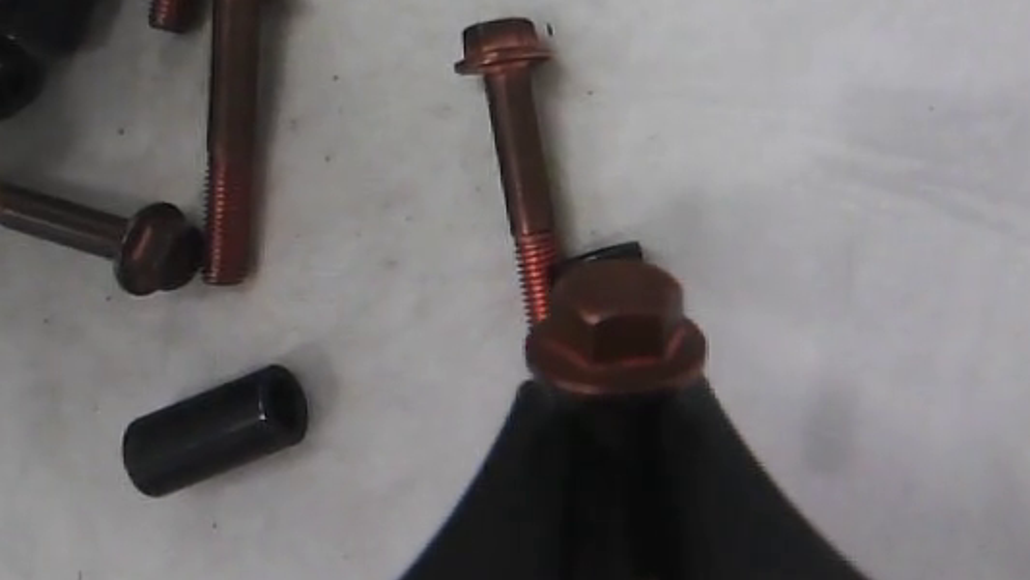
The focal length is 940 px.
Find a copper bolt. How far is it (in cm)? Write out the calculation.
Pixel: (503, 51)
Edges: (492, 22), (558, 254)
Apparent span = √((558 − 492)² + (254 − 22)²) = 241 px
Physical span ≈ 5.0 cm
Depth = focal length × physical span ÷ apparent span = 940 × 5.0 ÷ 241 = 19.5 cm
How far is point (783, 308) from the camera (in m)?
0.192
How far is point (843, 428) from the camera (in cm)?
19.0
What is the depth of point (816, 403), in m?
0.191
